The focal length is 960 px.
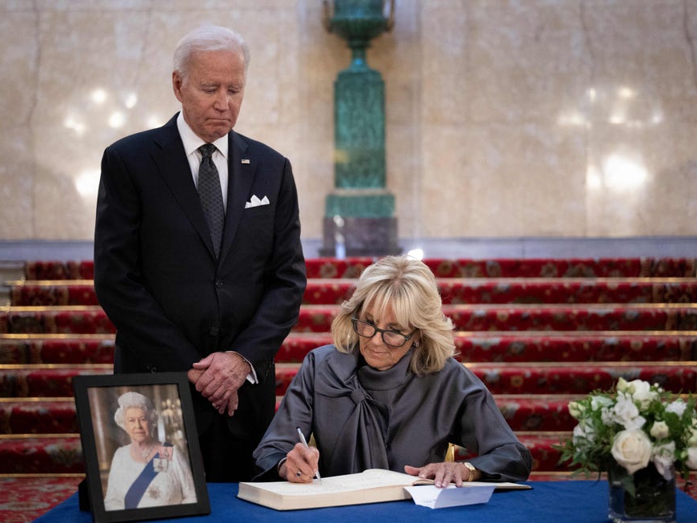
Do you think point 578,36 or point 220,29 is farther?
point 578,36

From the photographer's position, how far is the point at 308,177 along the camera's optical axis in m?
8.91

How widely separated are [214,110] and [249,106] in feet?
20.7

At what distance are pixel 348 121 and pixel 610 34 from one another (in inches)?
98.9

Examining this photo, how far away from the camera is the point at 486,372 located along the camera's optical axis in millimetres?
5969

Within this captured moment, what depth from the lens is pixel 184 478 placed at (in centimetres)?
205

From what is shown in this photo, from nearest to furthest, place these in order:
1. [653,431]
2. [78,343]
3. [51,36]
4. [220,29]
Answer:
[653,431] < [220,29] < [78,343] < [51,36]

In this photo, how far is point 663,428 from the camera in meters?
1.93

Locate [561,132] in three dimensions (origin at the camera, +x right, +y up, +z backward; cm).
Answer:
(195, 118, -878)

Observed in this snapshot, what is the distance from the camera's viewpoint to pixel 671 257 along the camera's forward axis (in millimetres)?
8392

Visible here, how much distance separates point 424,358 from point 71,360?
4156 mm

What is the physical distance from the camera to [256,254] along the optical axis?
2744 mm

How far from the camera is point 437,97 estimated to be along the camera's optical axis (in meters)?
8.86

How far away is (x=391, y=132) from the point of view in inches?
351

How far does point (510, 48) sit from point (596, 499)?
23.2ft

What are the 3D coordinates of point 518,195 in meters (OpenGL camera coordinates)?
(1.57, 0.61, -8.86)

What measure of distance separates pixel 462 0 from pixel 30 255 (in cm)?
457

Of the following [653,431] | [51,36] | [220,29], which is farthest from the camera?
[51,36]

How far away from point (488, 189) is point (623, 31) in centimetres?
187

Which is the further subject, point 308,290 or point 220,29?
point 308,290

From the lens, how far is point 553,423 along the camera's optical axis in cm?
560

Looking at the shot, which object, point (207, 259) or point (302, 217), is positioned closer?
point (207, 259)

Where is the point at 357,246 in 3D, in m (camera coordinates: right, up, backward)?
(0.08, 0.13, -8.41)
